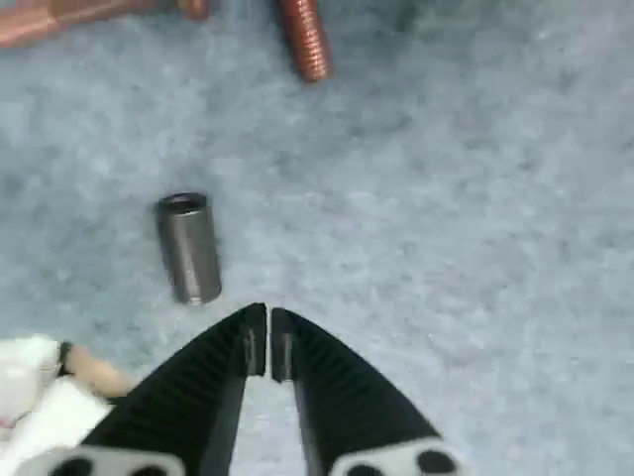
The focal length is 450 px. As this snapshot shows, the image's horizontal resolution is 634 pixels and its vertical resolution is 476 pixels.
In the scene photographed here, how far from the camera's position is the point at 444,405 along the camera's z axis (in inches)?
7.03

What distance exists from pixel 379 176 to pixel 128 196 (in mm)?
83

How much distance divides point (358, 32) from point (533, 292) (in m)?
0.100

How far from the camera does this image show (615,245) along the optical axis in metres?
0.140

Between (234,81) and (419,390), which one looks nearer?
(234,81)

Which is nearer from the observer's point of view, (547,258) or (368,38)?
(368,38)

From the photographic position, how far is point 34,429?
0.180 metres

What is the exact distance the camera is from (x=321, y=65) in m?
0.121

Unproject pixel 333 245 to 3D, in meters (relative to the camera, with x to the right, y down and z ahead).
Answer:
(0.003, 0.002, 0.151)

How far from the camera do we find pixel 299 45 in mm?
119

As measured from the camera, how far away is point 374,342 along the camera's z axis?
16.8 centimetres

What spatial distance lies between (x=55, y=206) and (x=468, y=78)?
13.9 centimetres

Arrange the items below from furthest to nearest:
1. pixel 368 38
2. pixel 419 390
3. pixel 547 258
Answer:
1. pixel 419 390
2. pixel 547 258
3. pixel 368 38

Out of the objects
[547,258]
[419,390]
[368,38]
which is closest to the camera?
[368,38]

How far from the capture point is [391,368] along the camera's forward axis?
0.172 metres

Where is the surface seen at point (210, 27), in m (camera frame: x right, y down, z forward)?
(-0.031, -0.058, 0.123)

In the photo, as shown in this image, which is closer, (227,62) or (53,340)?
(227,62)

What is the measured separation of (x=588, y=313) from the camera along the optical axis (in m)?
0.152

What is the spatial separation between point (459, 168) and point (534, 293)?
0.053 meters

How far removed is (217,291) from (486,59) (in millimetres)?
112

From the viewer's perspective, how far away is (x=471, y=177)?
0.135 m

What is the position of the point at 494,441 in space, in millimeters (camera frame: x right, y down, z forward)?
(70, 84, 185)

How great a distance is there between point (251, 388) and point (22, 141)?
121mm
